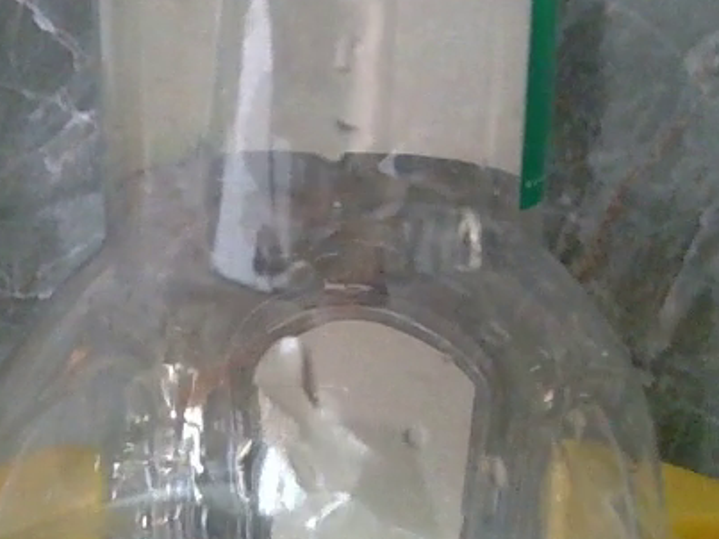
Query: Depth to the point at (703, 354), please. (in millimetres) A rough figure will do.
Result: In camera coordinates, the point at (703, 354) has a depth of 93 millimeters.
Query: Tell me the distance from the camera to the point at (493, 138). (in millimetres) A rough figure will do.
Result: From where the picture was taken, the point at (493, 138) is about 81 millimeters away.
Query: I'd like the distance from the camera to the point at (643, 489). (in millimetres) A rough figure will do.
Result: The camera sees the point at (643, 489) at a depth of 80 millimeters.
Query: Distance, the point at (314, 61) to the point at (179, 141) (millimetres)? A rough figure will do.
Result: Measured in 3D, the distance from the point at (314, 61) to the point at (179, 141) is 18 millimeters.
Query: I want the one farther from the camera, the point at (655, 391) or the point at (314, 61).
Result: Of the point at (655, 391) and the point at (314, 61), the camera is farther from the point at (655, 391).
